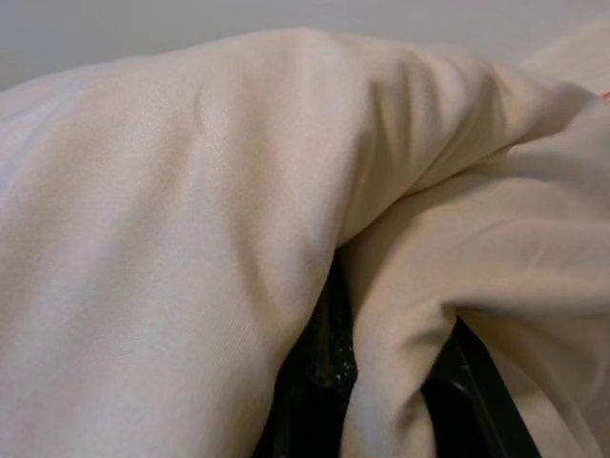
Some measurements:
the surface at (498, 160) depth estimate (millimeters)	108
the surface at (171, 100) depth estimate (millimeters)	73
the surface at (187, 82) depth estimate (millimeters)	77
the surface at (325, 53) depth estimate (millimeters)	89
the surface at (494, 201) depth estimate (millimeters)	98
the surface at (238, 318) depth estimate (millimeters)	57
